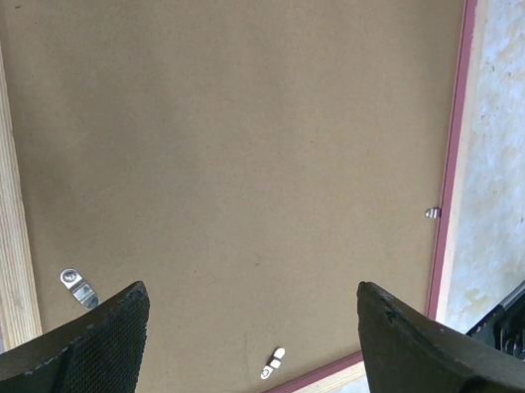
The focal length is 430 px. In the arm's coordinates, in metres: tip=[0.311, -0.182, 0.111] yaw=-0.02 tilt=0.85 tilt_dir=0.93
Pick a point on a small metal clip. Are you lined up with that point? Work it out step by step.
Small metal clip: at (71, 280)
Going straight down, the gripper lands at: (152, 242)
Gap right in the picture ≈ -0.041 m
Gap up in the picture ≈ -0.014 m
Picture right, in the arm's axes = (cos(yaw), sin(yaw)) = (cos(-0.02), sin(-0.02)) = (1.000, -0.020)
Picture up, in the arm's axes = (-sin(yaw), cos(yaw)) = (0.020, 1.000)
Move = gap right × picture right + gap up × picture up = -0.041 × (1.000, -0.020) + (-0.014) × (0.020, 1.000) = (-0.041, -0.013) m
Goal = tip + move = (0.311, -0.182) + (-0.041, -0.013) = (0.270, -0.195) m
Distance to move = √((-0.041)² + (-0.013)²) = 0.043 m
Lined up (within 0.02 m)? 0.043 ≥ 0.02, so no
